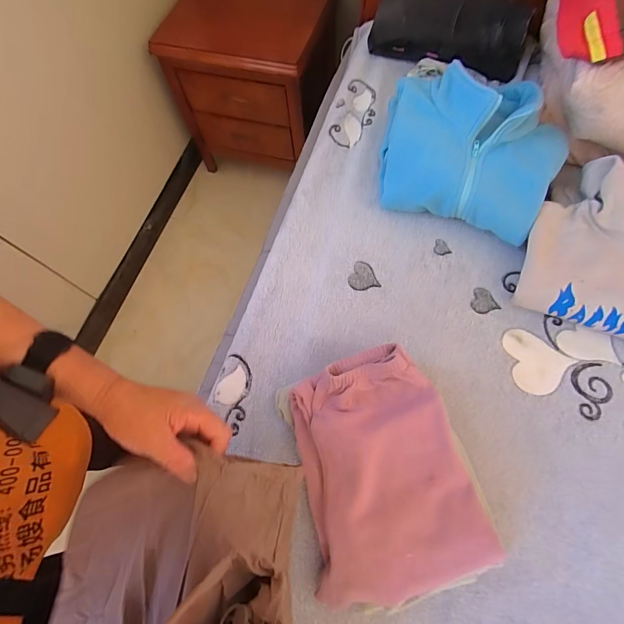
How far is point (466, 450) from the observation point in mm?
497

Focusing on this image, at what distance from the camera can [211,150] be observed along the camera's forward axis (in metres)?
1.313

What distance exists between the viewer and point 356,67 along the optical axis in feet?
2.557

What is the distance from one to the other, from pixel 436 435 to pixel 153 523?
0.324 metres

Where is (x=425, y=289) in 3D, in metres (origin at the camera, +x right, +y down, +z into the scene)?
(0.187, -0.037, 0.584)

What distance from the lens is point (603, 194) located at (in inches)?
21.23

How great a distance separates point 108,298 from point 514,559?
1.234 meters

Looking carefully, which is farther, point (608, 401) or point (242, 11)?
point (242, 11)

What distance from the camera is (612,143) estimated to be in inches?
21.72

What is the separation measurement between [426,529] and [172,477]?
285mm

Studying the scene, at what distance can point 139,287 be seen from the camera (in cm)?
122.2

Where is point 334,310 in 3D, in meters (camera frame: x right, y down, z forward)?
(0.036, -0.003, 0.570)

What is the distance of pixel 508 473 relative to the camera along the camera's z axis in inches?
19.03

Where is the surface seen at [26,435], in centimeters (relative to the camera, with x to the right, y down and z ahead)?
(-23.7, 10.2, 29.3)

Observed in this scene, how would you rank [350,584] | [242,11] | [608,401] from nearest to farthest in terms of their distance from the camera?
[350,584] → [608,401] → [242,11]

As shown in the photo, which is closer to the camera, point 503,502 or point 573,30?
point 503,502

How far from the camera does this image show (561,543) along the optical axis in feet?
1.470

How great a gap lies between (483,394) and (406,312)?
0.165 metres

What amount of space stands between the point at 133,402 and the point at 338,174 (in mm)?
544

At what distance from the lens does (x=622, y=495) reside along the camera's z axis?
0.465 m

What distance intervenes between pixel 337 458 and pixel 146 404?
0.234 metres

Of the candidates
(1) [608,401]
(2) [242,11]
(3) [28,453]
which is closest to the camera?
(3) [28,453]

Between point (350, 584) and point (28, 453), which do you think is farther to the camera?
point (28, 453)
